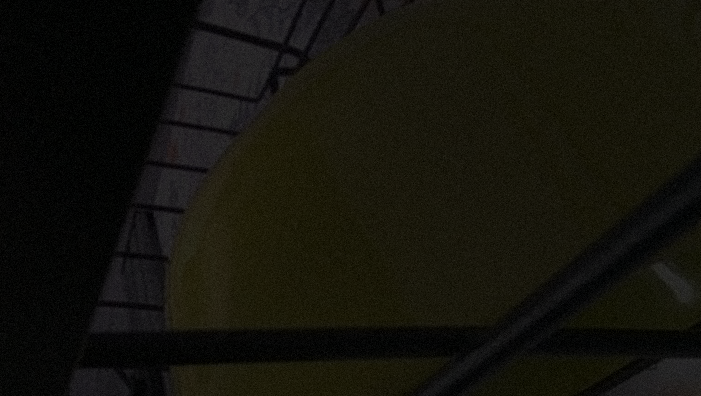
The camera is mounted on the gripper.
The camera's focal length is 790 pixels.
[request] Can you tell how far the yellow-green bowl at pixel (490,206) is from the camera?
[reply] Around 3 in.
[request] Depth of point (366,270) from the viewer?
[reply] Around 3 in.
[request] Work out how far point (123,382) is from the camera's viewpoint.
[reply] Around 26 in.
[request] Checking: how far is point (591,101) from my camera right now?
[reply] Around 3 in.
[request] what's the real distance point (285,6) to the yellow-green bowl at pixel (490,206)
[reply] Around 17 in.
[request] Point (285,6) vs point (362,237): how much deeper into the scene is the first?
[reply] Around 16 in.
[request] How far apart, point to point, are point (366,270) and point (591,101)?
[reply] Around 1 in.
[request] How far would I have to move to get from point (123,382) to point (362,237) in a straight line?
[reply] Around 25 in.
